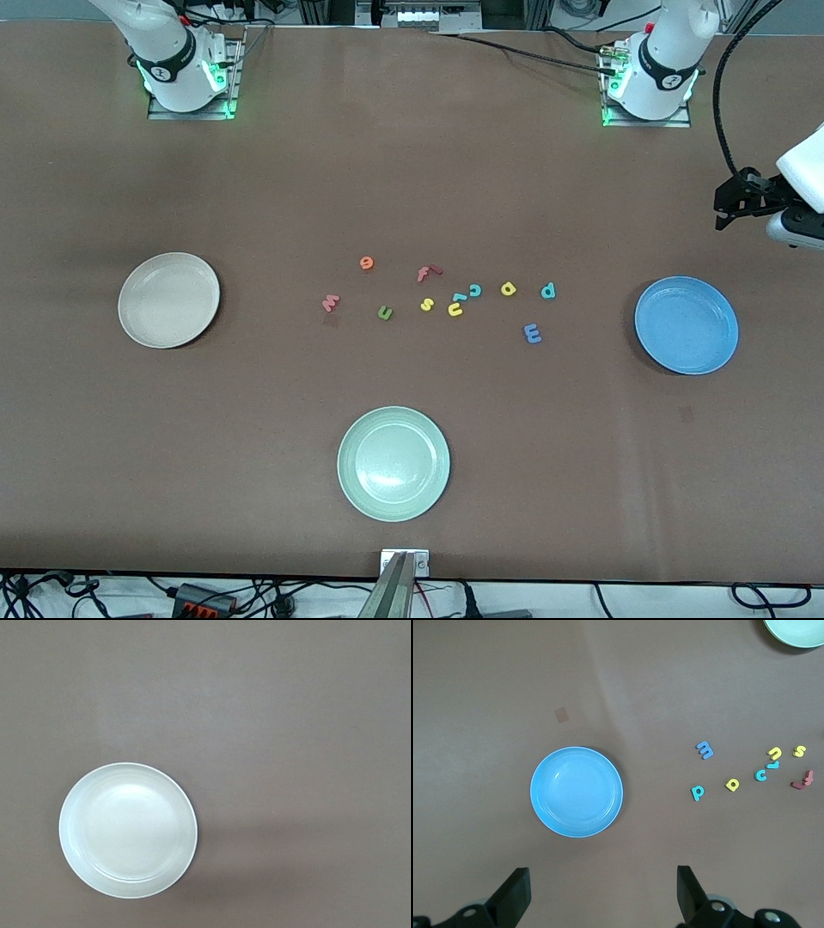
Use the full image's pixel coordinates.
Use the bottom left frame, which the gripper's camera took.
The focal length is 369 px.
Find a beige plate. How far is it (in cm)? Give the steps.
Location: (129, 830)
Endpoints: (78, 781), (177, 880)
Size in pixels = sqrt((177 - 78)^2 + (880 - 781)^2) = 140 px
Actual size: about 19.9 cm
Depth = focal length * actual size / size in pixels = 369 * 19.9 / 140 = 52.5 cm
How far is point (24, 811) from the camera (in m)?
0.545
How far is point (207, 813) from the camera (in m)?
0.546
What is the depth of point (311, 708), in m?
0.520
